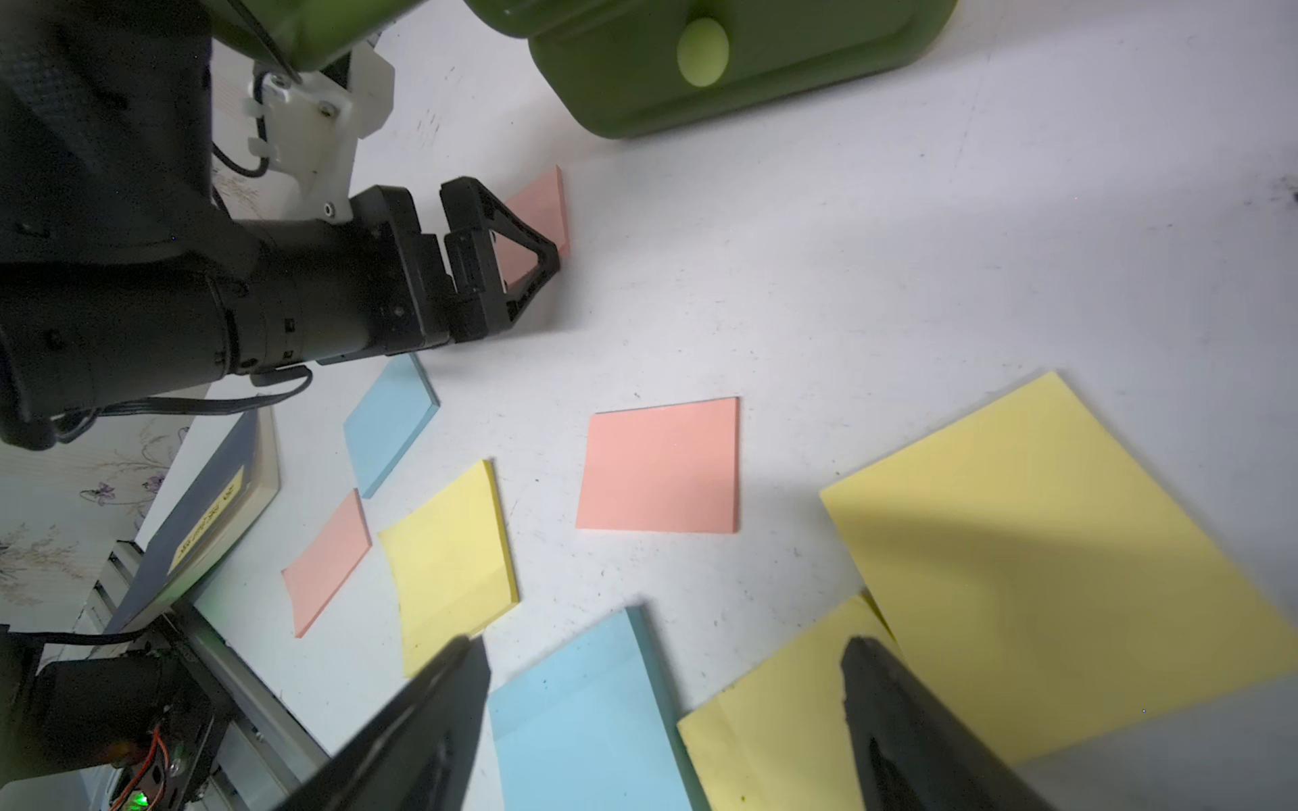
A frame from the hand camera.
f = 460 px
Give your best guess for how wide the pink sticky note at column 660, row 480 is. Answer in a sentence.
To grasp the pink sticky note at column 660, row 480, the gripper must open about 51 millimeters.

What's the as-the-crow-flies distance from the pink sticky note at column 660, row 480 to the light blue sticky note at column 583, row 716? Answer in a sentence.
The real-world distance between the pink sticky note at column 660, row 480 and the light blue sticky note at column 583, row 716 is approximately 88 millimeters.

